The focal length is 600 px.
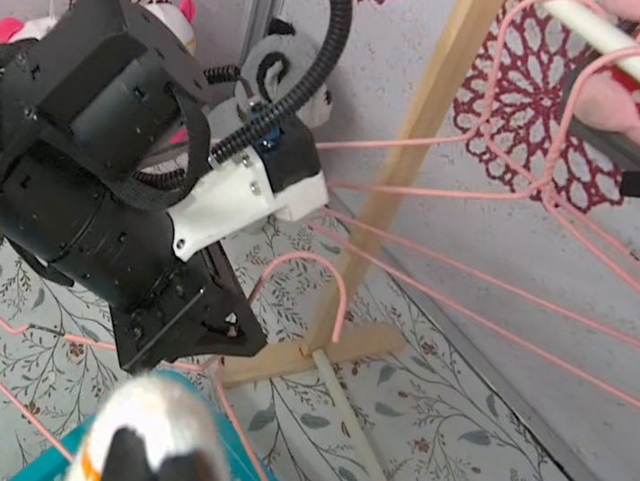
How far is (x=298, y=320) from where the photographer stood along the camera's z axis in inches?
29.68

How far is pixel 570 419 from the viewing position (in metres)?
0.79

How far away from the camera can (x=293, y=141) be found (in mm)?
336

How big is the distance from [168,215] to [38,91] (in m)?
0.11

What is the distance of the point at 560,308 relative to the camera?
74.6cm

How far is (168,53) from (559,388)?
0.66 m

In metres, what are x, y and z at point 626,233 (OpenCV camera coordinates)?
(0.268, -0.015, 0.665)

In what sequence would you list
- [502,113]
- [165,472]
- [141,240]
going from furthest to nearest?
[502,113] → [141,240] → [165,472]

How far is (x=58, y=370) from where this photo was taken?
2.016 feet

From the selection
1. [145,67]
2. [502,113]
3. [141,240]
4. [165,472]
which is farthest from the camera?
[502,113]

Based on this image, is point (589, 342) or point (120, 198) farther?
point (589, 342)

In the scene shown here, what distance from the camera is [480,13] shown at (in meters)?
0.42

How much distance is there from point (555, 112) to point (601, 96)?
0.627ft

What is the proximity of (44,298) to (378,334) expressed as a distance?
15.22 inches

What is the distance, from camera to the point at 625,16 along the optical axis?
0.49m

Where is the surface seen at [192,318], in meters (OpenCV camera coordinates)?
(-0.068, 0.038, 0.320)

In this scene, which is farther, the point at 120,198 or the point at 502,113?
the point at 502,113

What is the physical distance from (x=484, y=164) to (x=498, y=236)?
7.7 cm

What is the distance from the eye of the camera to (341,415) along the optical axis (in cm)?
69.5

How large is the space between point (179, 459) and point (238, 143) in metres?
0.22

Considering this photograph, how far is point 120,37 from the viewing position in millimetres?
220

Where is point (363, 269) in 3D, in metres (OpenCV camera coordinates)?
(0.033, 0.021, 0.611)

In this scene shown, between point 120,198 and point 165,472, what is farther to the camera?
point 120,198
